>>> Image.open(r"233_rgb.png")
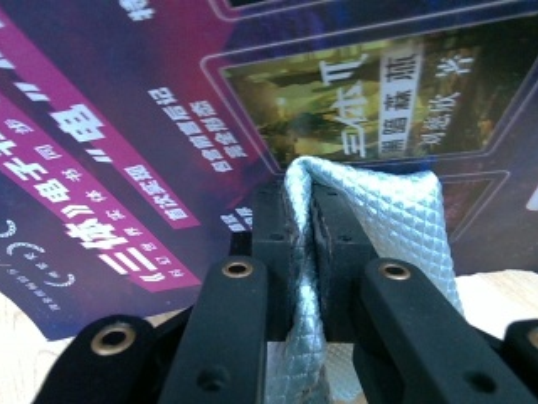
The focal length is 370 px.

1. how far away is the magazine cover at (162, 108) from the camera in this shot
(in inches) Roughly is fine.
Approximately 4 inches
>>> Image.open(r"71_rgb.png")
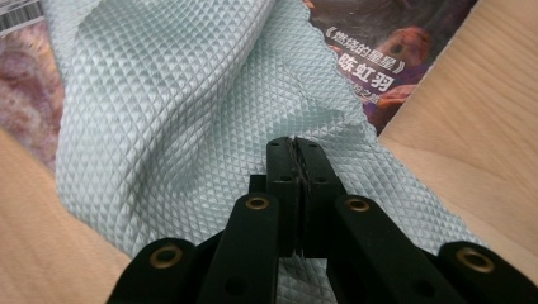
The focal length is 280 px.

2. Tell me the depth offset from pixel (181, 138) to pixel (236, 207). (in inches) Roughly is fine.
Approximately -1 inch
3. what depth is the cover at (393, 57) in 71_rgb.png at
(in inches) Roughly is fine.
Approximately 5 inches
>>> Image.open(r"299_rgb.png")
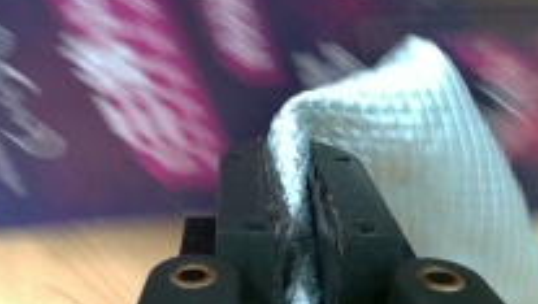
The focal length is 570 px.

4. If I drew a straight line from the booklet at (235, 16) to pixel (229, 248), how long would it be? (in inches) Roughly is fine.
Approximately 3 inches
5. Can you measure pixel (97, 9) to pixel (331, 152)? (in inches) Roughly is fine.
Approximately 3 inches
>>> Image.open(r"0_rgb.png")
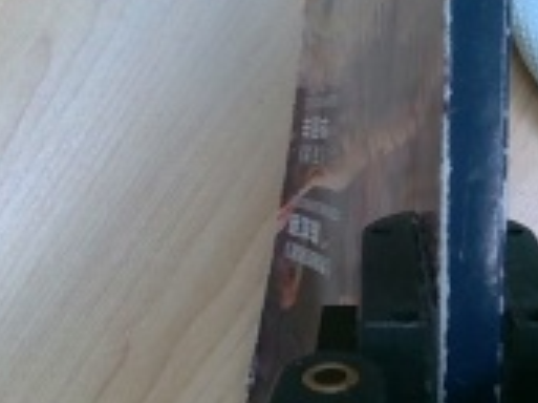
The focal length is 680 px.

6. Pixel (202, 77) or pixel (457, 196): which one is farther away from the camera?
Pixel (202, 77)
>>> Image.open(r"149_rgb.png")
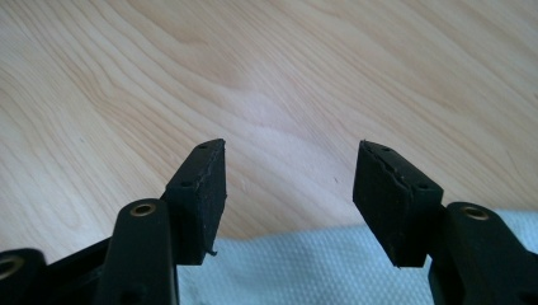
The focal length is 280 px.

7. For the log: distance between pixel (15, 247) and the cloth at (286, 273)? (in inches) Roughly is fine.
Approximately 5 inches
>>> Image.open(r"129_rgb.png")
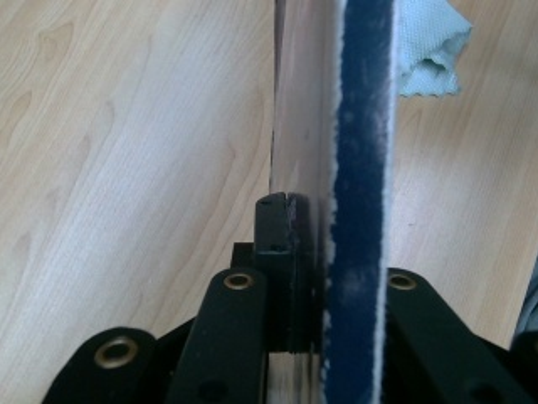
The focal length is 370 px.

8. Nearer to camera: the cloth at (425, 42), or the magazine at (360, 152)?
The magazine
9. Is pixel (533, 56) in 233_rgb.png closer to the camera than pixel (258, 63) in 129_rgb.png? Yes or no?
Yes
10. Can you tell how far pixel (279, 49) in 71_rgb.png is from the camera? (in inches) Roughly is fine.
Approximately 5 inches
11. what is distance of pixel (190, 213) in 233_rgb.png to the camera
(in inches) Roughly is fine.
Approximately 6 inches
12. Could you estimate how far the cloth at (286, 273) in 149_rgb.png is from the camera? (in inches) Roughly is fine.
Approximately 6 inches
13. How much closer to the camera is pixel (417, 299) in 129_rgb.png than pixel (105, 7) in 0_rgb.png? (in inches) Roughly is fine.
9 inches
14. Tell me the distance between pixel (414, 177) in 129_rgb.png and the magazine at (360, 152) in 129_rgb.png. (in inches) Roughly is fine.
Approximately 11 inches
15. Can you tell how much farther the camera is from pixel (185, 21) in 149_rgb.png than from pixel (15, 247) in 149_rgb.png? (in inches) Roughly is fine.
Approximately 2 inches
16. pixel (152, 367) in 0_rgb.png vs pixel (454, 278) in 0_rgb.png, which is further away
Pixel (152, 367) in 0_rgb.png
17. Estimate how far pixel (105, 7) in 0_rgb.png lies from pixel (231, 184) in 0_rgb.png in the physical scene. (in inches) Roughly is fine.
Approximately 3 inches
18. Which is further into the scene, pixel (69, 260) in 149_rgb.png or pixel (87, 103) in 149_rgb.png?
Pixel (87, 103) in 149_rgb.png
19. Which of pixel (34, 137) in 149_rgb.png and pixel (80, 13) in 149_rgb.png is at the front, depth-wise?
Pixel (34, 137) in 149_rgb.png
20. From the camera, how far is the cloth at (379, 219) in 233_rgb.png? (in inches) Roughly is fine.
Approximately 4 inches
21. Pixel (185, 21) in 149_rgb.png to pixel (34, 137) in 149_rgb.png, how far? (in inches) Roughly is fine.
Approximately 5 inches
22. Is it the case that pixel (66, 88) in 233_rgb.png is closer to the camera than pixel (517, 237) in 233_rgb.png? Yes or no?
Yes
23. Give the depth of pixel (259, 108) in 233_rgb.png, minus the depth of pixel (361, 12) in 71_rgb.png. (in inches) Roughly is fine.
-1 inch
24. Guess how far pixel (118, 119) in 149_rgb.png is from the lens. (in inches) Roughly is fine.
Approximately 7 inches
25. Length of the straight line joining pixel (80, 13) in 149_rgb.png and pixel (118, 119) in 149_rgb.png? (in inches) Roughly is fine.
Approximately 4 inches
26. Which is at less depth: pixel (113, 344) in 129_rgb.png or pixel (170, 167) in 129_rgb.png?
Pixel (113, 344) in 129_rgb.png
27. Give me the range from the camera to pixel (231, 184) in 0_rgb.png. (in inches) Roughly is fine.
Approximately 11 inches
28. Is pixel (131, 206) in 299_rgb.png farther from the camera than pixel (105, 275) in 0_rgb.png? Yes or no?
No
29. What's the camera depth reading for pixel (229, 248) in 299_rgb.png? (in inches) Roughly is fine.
Approximately 3 inches
